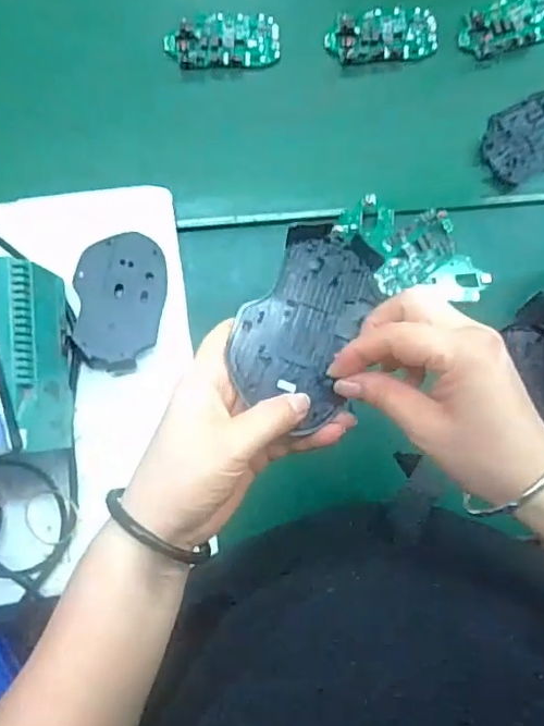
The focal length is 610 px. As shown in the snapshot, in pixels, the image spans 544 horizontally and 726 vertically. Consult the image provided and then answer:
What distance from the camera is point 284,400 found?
32.1 centimetres

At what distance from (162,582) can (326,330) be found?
0.162 m

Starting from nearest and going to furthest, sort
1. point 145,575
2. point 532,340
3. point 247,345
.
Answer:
point 145,575 < point 247,345 < point 532,340

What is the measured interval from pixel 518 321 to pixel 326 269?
0.858 ft

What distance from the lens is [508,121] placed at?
55.3 centimetres

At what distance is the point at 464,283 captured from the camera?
53.0 centimetres

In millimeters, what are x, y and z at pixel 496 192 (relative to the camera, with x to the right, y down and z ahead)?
(205, -156, 556)

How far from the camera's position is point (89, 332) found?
50.5 cm

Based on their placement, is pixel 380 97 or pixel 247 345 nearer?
pixel 247 345

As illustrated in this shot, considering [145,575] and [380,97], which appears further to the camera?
[380,97]

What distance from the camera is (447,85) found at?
556 millimetres

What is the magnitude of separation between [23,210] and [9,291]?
119mm

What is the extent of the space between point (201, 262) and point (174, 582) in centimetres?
29.9

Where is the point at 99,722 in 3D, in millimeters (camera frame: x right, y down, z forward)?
(-81, 169, 283)

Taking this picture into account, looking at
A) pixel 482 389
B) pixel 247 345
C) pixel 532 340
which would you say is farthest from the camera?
pixel 532 340

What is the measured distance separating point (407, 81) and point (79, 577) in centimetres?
49.1

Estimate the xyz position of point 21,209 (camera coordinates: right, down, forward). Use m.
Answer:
(-0.211, -0.129, 0.524)

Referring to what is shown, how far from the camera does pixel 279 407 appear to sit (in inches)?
12.46

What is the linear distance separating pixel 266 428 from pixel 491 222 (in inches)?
14.34

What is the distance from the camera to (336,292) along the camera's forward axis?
350 mm

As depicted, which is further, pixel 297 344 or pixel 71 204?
pixel 71 204

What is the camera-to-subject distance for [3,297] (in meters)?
0.435

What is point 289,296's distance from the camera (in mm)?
345
